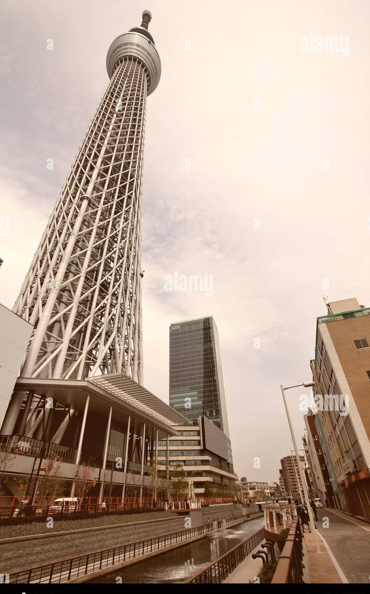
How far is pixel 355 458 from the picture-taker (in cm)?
2906

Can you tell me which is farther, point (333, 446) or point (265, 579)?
point (333, 446)

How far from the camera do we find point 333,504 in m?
59.6

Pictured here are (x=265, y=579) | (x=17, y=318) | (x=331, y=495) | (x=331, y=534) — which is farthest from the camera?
(x=331, y=495)

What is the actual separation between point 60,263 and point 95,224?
38.7 ft

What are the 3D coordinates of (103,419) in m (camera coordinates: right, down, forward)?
(-11.55, 17.42, 42.97)

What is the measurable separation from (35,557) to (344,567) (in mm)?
13525

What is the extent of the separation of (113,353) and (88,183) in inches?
1424

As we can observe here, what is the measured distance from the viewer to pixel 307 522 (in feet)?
73.7

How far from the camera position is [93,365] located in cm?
4856

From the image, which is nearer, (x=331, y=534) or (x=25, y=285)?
(x=331, y=534)

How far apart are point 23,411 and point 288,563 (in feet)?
123

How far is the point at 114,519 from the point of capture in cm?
2258

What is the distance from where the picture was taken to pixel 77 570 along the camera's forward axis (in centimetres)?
1362

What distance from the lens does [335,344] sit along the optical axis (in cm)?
3063

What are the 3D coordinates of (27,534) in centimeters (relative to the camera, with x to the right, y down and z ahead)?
(-786, 1187, 1502)

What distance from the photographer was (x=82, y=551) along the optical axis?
16.9 metres

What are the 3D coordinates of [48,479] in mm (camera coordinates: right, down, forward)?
(-11008, 14756, 24403)

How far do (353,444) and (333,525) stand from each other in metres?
7.34

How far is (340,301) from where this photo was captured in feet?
124

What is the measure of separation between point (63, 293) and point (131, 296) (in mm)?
17169

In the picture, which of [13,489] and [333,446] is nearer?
[13,489]
